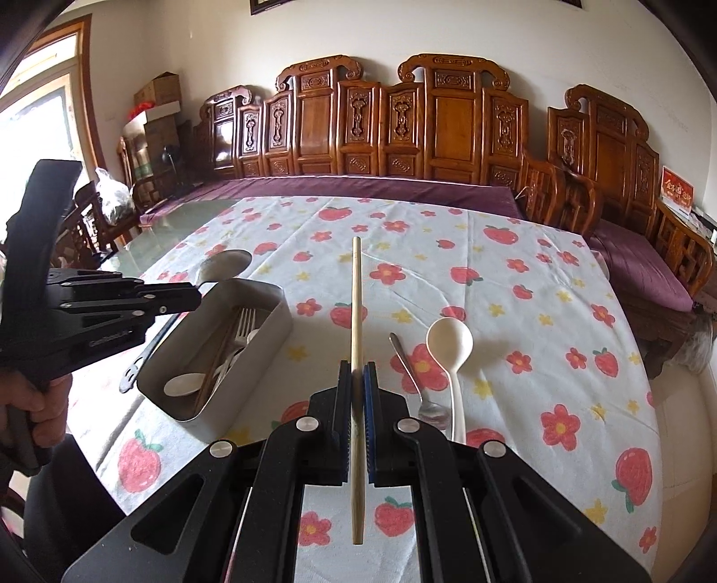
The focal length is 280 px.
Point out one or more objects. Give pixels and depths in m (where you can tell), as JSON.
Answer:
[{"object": "small metal spoon", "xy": [415, 377], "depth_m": 0.291}, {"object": "wooden chopstick", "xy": [356, 305]}, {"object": "white plastic spoon", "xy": [451, 354], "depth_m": 0.297}, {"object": "box", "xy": [251, 354], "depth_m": 0.278}]

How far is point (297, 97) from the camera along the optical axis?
1.176m

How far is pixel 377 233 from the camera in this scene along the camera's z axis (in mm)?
539

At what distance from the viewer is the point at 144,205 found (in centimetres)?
133.4

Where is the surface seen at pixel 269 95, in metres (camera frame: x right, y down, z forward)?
(-0.519, -1.234, 1.241)

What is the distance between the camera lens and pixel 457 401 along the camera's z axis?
0.261 m

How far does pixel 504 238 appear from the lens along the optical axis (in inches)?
19.92

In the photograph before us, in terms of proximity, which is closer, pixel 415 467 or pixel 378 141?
pixel 415 467

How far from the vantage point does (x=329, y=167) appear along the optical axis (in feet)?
4.310

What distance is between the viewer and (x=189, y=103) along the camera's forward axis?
4.527 ft

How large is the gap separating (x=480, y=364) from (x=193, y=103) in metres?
2.329

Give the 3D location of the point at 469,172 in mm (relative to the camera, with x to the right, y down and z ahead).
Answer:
(511, -589, 1080)

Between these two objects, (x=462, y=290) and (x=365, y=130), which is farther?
(x=365, y=130)

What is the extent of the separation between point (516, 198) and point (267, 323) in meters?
1.067

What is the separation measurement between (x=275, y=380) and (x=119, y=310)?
0.687ft

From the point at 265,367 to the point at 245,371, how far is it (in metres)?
0.040

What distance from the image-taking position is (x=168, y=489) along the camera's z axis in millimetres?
47

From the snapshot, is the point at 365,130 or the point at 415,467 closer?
the point at 415,467
